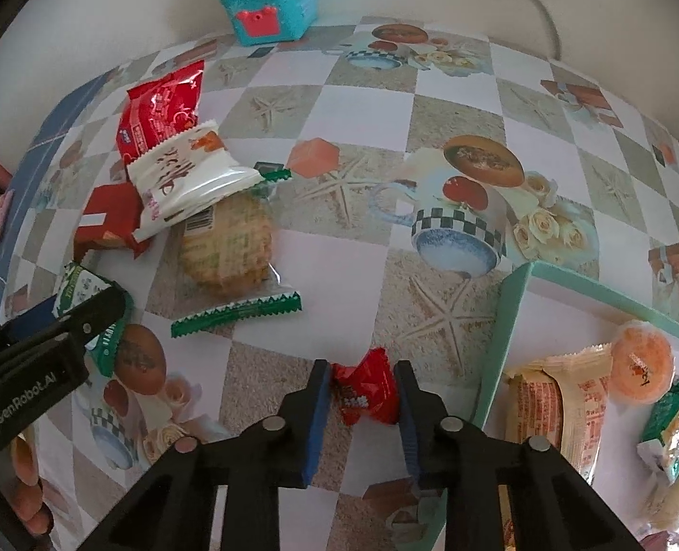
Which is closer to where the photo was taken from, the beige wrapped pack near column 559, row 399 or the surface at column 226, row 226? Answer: That's the beige wrapped pack near column 559, row 399.
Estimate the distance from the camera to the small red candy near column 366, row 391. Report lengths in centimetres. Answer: It's about 9.8 centimetres away.
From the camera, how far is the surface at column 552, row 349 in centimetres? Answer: About 11.7 centimetres from the camera.
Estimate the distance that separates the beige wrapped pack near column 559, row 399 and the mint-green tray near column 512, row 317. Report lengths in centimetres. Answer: Looks like 3.9 centimetres.
